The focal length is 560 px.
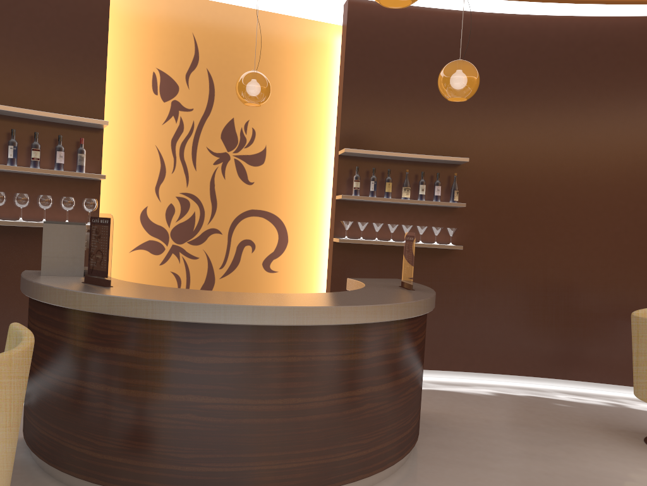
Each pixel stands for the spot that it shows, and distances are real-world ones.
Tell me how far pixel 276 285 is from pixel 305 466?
3.36 meters

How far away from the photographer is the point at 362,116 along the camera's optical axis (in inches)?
222

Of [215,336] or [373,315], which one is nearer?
[215,336]

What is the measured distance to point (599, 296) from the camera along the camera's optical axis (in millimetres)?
5692

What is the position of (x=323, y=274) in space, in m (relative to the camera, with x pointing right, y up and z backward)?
(0.00, -0.36, -6.42)

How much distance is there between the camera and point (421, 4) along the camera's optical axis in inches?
229

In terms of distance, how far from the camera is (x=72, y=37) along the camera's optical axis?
4686mm

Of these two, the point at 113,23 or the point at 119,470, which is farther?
the point at 113,23

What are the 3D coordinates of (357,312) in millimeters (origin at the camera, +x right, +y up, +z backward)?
(187, -375, -3039)

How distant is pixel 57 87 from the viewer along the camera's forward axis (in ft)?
15.3

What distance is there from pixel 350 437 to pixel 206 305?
112 cm

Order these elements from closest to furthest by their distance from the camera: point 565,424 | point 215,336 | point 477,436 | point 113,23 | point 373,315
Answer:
point 215,336, point 373,315, point 477,436, point 565,424, point 113,23

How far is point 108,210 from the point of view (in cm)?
563

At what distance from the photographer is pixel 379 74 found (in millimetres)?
5651

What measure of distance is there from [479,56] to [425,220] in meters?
1.76

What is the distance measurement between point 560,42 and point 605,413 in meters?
3.63

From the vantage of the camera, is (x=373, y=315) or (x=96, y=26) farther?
(x=96, y=26)

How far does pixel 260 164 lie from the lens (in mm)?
6118

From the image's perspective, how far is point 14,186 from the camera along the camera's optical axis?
4514mm

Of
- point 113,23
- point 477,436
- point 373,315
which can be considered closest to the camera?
point 373,315

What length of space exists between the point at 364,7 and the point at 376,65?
22.9 inches

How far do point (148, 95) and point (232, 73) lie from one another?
0.91 metres

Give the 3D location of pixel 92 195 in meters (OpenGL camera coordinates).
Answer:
(-1.99, 0.41, -4.84)
